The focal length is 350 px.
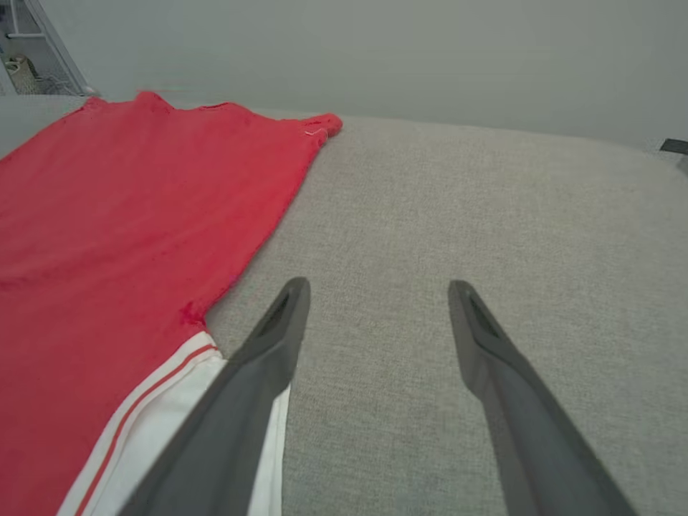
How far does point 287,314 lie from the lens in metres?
0.090

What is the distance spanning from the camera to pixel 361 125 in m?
0.411

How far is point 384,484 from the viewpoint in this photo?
0.175 m

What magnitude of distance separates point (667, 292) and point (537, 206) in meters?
0.113

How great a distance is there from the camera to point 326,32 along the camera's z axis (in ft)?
1.800

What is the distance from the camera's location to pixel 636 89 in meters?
0.451

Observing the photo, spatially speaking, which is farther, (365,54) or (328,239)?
(365,54)

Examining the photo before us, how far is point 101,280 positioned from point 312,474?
20.1 centimetres

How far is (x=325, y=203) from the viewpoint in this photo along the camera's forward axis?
305mm

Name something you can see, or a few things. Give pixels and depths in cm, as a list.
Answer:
- garment (87, 237): 29.1 cm

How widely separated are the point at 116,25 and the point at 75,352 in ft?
2.372

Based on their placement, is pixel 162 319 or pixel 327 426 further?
pixel 162 319

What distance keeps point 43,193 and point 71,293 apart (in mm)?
143

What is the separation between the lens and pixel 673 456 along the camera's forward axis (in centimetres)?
17.0

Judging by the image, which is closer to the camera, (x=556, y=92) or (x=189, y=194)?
(x=189, y=194)

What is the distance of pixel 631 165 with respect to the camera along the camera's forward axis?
34.5 cm

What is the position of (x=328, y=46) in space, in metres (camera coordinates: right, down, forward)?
(-0.025, -0.341, 0.565)

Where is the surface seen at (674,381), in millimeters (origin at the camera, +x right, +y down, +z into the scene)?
(198, 75, 194)
